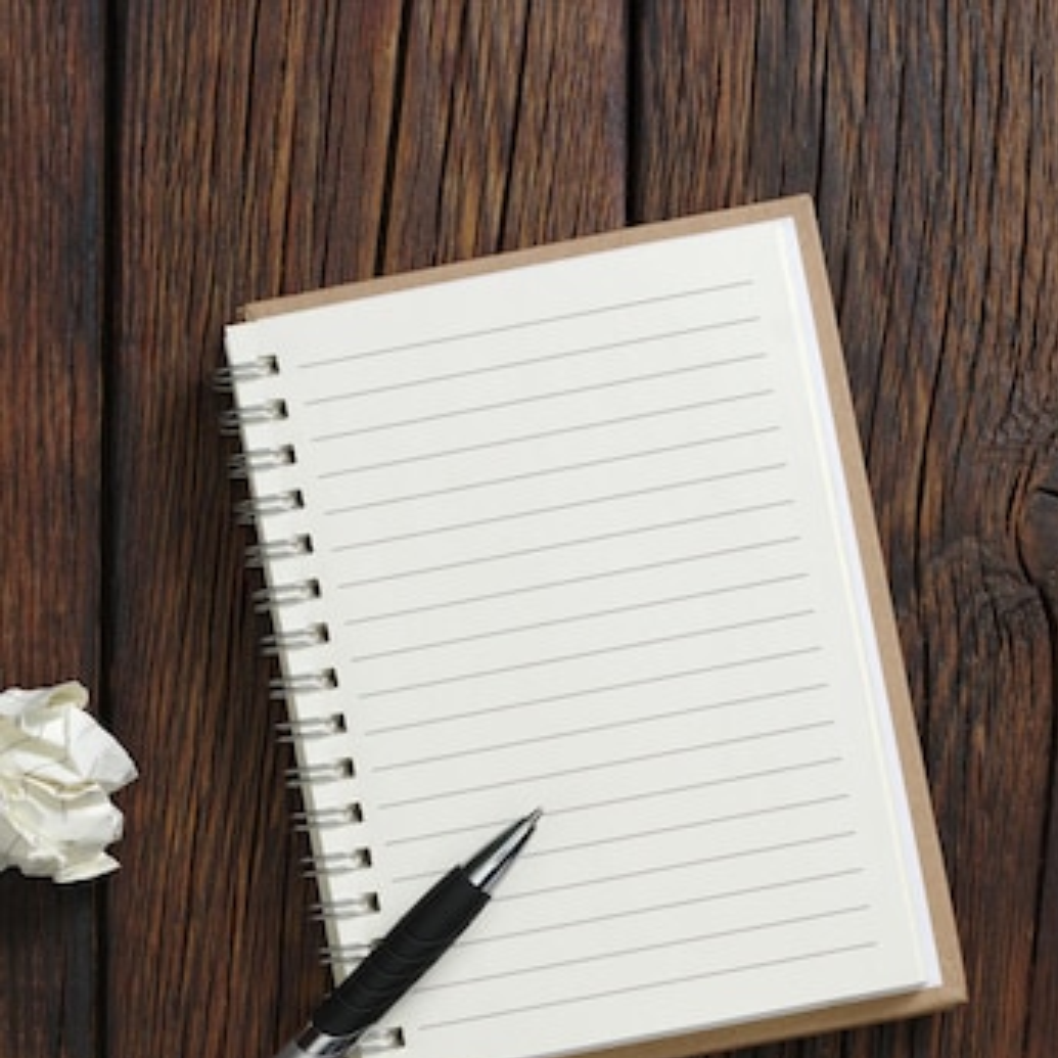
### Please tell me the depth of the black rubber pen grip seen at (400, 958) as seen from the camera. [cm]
67.5 cm

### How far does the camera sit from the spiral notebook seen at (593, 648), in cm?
68.7 cm

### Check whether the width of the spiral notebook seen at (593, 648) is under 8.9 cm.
No

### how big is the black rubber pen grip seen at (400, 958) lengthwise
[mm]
40 mm

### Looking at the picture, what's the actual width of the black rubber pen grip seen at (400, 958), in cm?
1.0 cm

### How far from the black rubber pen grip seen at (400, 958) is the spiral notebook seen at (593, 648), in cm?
7.2 cm

